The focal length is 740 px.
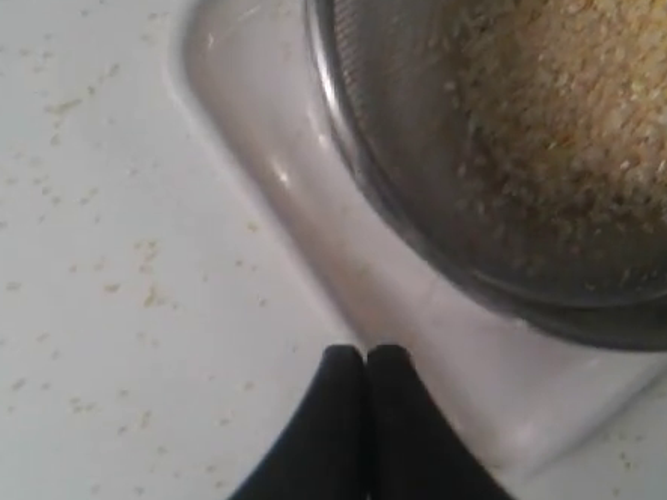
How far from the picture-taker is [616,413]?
270 millimetres

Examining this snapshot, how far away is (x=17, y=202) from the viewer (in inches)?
9.43

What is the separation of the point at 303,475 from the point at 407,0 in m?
0.20

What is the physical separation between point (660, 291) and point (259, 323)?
137 mm

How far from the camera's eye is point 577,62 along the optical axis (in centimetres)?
24.5

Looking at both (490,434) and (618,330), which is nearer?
(618,330)

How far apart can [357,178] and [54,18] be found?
0.12 m

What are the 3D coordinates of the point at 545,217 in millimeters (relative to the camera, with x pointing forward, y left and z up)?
(248, -72, 11)

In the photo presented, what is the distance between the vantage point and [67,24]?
24.1cm

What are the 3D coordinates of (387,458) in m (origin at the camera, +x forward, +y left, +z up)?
(0.086, -0.006, -0.024)

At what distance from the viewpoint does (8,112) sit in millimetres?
239

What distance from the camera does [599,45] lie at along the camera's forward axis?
9.68 inches

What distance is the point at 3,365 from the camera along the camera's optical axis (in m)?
0.24

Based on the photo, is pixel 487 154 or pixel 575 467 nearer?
pixel 487 154

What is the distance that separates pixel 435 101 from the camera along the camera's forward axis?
244mm

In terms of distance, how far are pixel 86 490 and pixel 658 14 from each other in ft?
0.81

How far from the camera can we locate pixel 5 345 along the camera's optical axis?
0.24 m

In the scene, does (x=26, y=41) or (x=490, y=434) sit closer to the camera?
(x=26, y=41)

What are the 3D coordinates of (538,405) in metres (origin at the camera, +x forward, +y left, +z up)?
(0.264, -0.072, -0.055)

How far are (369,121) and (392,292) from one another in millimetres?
60
